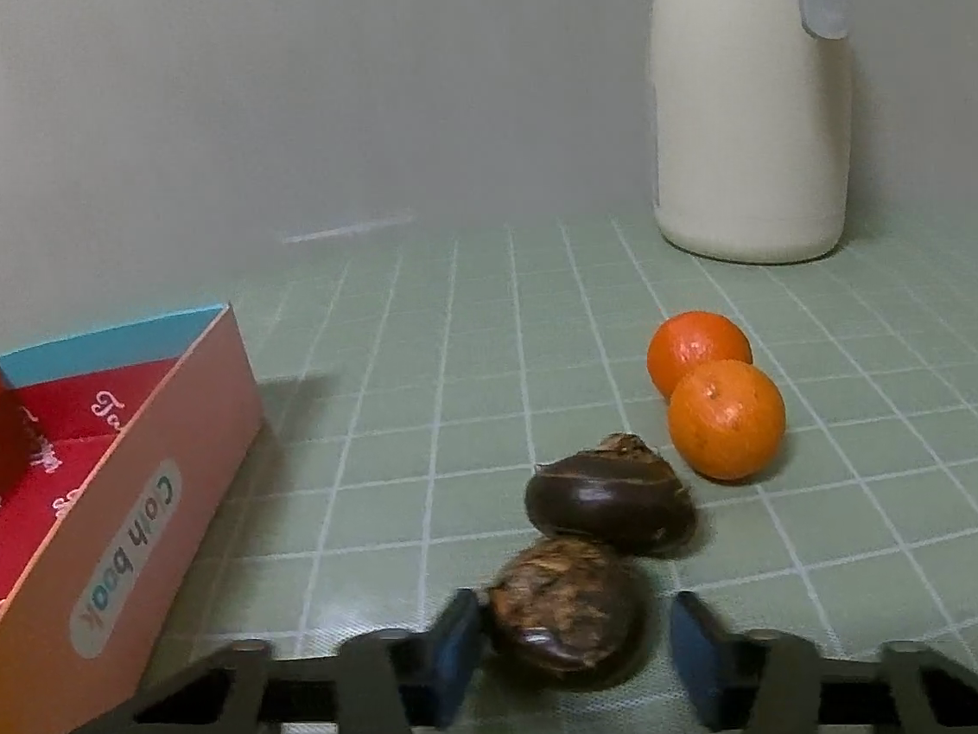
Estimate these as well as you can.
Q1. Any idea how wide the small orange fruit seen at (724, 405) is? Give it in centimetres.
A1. 3.9 centimetres

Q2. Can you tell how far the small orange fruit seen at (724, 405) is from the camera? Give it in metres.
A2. 0.203 metres

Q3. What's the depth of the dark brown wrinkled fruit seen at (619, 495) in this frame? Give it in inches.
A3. 6.9 inches

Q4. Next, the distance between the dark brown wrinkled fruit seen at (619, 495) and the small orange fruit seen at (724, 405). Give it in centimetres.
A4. 5.3 centimetres

